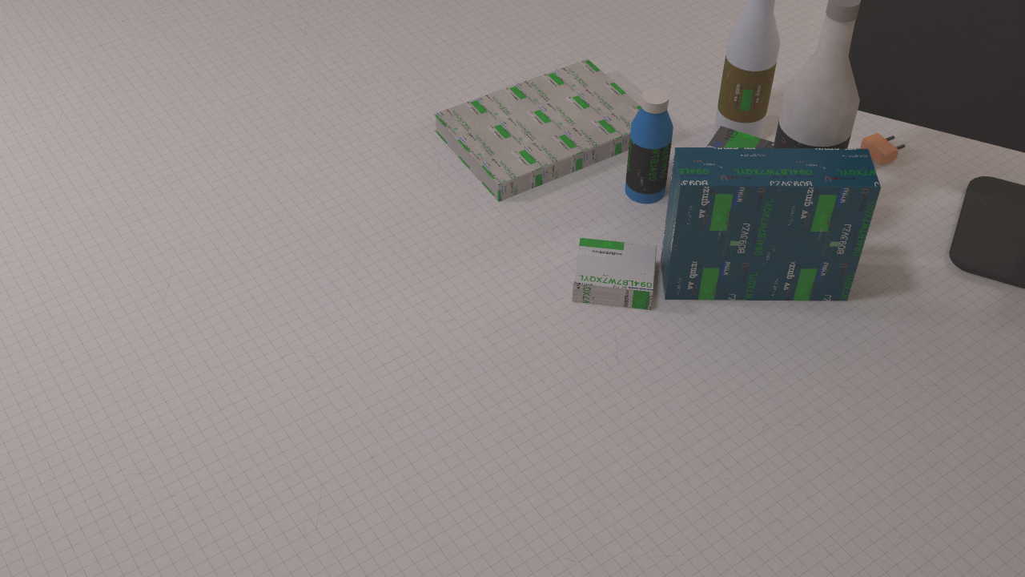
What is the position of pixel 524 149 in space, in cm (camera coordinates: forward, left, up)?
(139.9, -1.4, 16.6)

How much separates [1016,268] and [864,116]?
30.3cm

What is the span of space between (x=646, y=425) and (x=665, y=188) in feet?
1.169

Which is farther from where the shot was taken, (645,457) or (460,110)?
(460,110)

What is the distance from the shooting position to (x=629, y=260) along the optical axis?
4.139 feet

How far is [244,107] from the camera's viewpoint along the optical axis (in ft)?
4.915

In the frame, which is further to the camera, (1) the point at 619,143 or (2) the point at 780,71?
(2) the point at 780,71

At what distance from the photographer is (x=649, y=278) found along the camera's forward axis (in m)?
1.243

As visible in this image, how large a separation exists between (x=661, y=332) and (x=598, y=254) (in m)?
0.111

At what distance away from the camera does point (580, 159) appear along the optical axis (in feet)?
4.602

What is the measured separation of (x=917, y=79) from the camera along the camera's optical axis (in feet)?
4.107

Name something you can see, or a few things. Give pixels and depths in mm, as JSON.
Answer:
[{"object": "bottle", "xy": [649, 148], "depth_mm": 1312}]

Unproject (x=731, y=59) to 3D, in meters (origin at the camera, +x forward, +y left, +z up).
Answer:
(1.367, -0.256, 0.267)

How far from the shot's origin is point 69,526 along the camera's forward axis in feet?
3.479

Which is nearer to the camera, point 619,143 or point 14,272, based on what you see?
point 14,272

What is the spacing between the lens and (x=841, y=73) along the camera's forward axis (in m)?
1.166

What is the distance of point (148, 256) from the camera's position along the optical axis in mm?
1307

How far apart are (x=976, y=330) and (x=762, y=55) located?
38.8 cm
